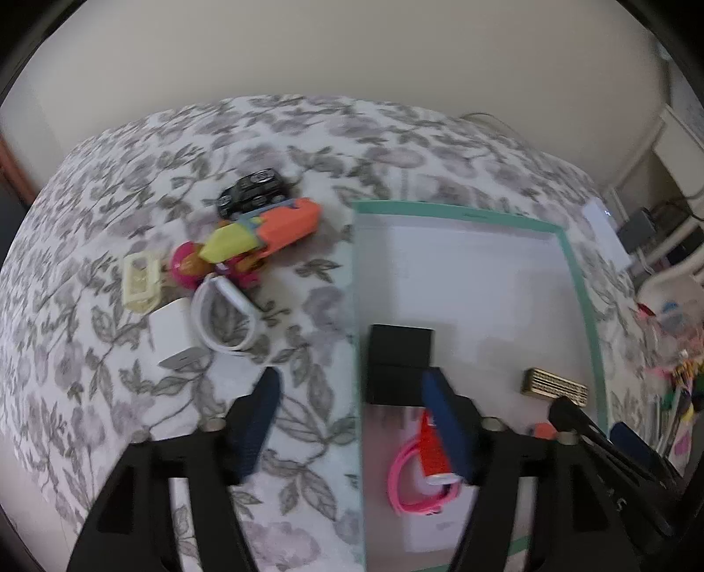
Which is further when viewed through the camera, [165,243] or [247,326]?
[165,243]

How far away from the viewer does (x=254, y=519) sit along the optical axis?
140 millimetres

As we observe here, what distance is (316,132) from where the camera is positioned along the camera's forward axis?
0.289 meters

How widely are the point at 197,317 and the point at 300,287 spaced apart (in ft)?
0.276

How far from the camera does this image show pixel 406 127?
30.5 centimetres

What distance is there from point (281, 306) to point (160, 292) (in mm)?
111

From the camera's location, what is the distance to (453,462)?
0.076 m

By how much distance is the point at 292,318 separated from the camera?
0.660 ft

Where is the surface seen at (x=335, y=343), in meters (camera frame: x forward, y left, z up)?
(0.196, 0.011, -0.030)

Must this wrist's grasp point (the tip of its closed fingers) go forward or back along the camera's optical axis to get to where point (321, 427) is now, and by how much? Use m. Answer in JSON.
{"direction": "forward", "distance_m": 0.042}

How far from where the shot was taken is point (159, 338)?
0.163 metres

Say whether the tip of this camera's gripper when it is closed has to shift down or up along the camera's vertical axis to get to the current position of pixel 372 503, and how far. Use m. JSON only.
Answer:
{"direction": "down", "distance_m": 0.105}

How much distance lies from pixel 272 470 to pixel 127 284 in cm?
19.1

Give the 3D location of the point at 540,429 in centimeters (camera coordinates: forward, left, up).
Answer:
(15.2, -14.4, -9.7)

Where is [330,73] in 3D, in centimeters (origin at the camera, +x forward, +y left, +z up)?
(31.6, 3.3, 36.5)

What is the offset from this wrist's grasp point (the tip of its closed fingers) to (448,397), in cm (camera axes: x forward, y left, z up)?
(-3.7, -3.7, -0.1)

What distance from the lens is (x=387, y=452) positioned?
165 mm

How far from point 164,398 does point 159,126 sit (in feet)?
1.525

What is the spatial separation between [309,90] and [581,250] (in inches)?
18.69

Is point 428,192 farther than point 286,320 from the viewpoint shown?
Yes

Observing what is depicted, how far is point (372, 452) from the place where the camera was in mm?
164

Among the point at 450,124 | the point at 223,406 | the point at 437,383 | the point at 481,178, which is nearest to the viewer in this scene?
the point at 437,383

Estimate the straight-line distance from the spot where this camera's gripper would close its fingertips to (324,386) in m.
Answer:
0.061

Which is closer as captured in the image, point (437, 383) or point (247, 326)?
point (437, 383)

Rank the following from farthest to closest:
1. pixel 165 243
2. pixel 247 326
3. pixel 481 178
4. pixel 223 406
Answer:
pixel 481 178, pixel 165 243, pixel 247 326, pixel 223 406

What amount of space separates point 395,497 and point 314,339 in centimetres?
12.8

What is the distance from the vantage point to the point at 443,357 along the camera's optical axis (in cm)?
19.2
